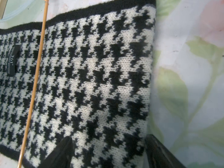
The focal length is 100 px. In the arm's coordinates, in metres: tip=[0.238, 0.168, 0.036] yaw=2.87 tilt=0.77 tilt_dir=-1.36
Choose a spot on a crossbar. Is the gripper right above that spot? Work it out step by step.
Crossbar: at (34, 83)
Where the gripper would land: (110, 137)
Gap right in the picture ~ -0.125 m
Gap up in the picture ~ 0.058 m
Picture right, in the arm's axes = (cos(yaw), sin(yaw)) = (cos(2.87), sin(2.87)) = (-0.963, 0.268)
Picture up, in the arm's axes = (-sin(yaw), cos(yaw)) = (-0.268, -0.963)
Move = gap right * picture right + gap up * picture up = -0.125 * (-0.963, 0.268) + 0.058 * (-0.268, -0.963) = (0.105, -0.089) m
Target = tip + move = (0.238, 0.168) + (0.105, -0.089) = (0.343, 0.079) m
Length of the move = sqrt(0.105**2 + (-0.089)**2) = 0.138 m
Lined up (within 0.02 m)? 0.138 >= 0.02, so no
